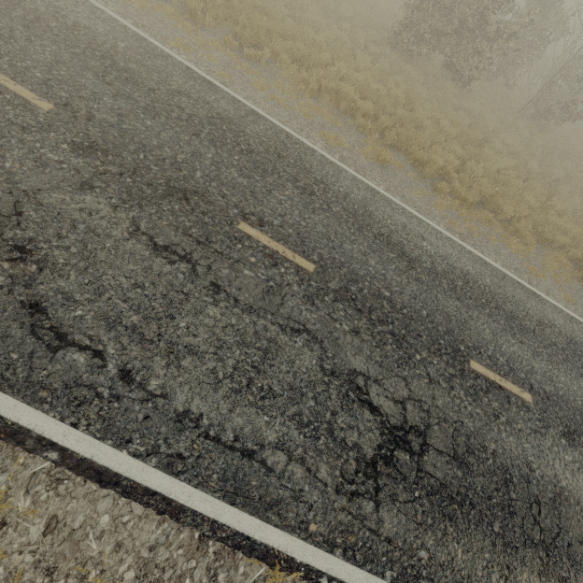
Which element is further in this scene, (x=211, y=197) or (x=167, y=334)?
(x=211, y=197)

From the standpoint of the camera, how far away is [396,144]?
31.3 ft

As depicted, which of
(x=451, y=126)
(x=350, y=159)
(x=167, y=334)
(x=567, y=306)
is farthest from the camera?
(x=451, y=126)

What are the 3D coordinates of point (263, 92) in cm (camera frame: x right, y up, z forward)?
(-74, 535, 803)

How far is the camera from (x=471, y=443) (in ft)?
15.8

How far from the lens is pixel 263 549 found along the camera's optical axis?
10.8 feet

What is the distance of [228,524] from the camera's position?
3.25m

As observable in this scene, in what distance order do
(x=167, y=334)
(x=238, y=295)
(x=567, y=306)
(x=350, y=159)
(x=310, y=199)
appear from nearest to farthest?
(x=167, y=334) < (x=238, y=295) < (x=310, y=199) < (x=350, y=159) < (x=567, y=306)

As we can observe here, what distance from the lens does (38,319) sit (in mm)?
3424

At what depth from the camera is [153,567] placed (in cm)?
297

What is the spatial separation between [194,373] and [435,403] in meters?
3.86

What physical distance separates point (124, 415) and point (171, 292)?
1589 mm

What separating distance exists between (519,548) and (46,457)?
6.26 m

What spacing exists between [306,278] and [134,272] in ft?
8.65

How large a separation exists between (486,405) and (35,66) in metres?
9.79

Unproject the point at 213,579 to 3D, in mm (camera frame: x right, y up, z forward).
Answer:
(-805, -2972, 3092)

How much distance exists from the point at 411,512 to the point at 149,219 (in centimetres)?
554

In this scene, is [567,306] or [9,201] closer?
[9,201]

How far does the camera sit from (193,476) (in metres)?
3.32

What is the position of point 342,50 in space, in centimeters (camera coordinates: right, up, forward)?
(191, 903, 1119)

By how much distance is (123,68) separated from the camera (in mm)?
5974

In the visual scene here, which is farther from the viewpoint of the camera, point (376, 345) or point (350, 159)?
point (350, 159)

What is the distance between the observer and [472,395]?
5310 mm
